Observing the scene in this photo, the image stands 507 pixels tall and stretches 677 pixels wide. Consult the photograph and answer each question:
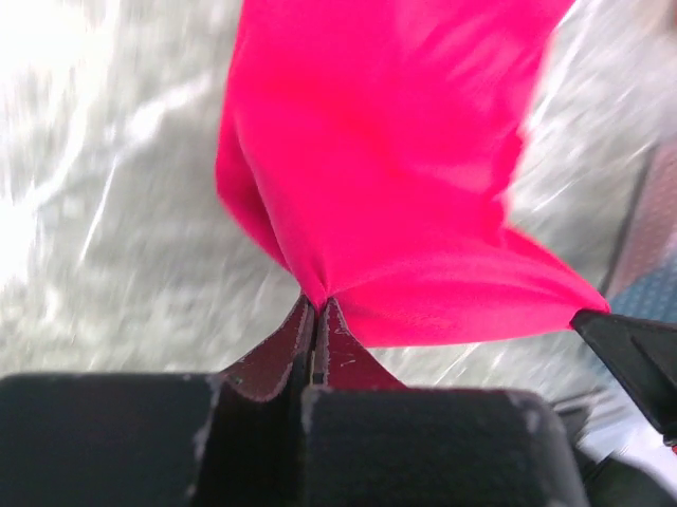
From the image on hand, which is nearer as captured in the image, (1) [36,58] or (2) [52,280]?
(1) [36,58]

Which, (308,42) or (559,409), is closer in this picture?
(308,42)

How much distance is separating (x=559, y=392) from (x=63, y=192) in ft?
1.828

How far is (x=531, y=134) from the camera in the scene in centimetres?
34.7

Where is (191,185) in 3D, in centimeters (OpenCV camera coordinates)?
(-8.1, -3.9, 23.0)

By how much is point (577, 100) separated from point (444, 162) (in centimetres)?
16.5

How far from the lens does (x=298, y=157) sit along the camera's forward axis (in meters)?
0.232

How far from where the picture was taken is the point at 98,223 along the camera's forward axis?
21.4cm

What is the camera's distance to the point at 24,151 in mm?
190

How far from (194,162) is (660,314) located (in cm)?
47.5

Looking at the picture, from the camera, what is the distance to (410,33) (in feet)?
0.866

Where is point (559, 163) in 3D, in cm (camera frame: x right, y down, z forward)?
(20.3, -8.5, 37.6)

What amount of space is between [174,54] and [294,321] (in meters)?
0.165

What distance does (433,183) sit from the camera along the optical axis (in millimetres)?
290

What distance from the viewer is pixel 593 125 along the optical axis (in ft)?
1.255

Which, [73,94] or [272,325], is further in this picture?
[272,325]

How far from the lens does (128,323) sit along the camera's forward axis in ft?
0.778

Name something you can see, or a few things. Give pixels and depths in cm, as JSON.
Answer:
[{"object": "cloth", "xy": [402, 180], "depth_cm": 27.4}]
